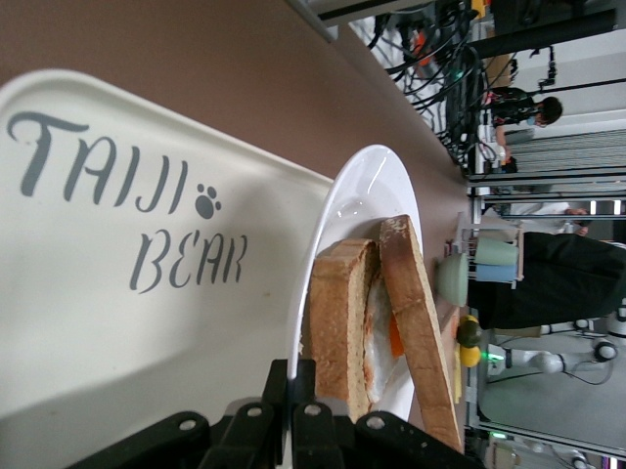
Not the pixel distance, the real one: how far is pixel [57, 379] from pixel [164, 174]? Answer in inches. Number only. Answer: 3.9
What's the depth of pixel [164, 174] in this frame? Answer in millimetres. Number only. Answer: 188
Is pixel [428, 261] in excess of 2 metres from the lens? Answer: no
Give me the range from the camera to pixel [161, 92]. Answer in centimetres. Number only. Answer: 18.9
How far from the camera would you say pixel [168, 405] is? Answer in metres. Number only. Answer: 0.191
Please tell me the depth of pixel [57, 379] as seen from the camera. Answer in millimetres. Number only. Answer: 144
